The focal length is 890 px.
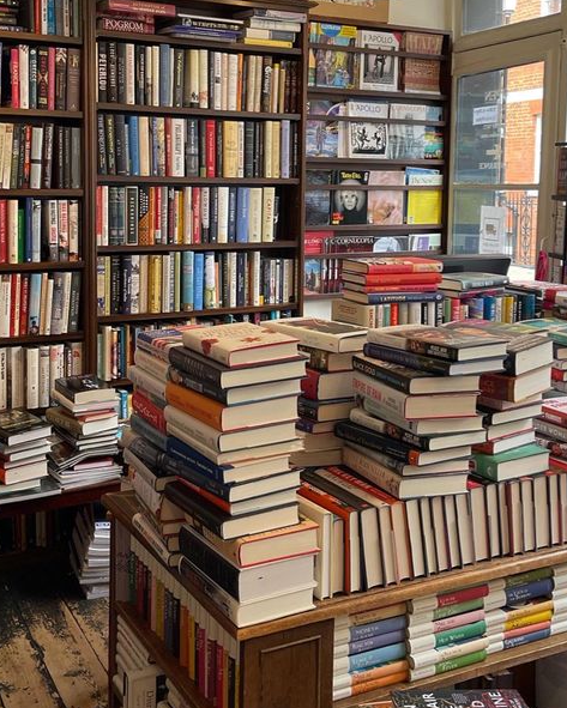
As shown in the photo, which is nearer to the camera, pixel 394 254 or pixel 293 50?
pixel 293 50

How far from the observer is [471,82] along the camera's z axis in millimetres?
4878

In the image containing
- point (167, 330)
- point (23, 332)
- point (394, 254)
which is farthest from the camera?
point (394, 254)

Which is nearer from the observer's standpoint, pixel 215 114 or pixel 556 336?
pixel 556 336

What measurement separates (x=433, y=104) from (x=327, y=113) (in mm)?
736

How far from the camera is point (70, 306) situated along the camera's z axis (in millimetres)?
3740

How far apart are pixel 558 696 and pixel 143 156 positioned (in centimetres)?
267

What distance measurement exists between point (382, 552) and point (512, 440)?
0.37 meters

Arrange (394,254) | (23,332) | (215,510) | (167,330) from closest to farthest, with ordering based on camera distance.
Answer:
(215,510) → (167,330) → (23,332) → (394,254)

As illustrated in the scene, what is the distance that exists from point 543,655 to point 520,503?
336 mm

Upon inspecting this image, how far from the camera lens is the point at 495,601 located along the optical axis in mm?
1893

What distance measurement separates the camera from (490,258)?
3.90 metres

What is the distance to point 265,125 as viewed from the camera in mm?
4078

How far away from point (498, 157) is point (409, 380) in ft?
11.1

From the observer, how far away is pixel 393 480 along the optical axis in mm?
1753

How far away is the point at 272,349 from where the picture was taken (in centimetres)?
155

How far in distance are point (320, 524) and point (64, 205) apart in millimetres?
2443

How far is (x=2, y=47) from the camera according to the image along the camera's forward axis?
11.5ft

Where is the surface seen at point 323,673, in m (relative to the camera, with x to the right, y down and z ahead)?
(0.07, 0.58, 1.66)

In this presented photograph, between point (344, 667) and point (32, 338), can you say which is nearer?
point (344, 667)

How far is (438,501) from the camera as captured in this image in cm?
178

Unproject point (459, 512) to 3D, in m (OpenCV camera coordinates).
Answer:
(0.35, 0.32, 1.81)

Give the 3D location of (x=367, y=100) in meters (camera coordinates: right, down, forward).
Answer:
(0.45, -1.36, 4.67)
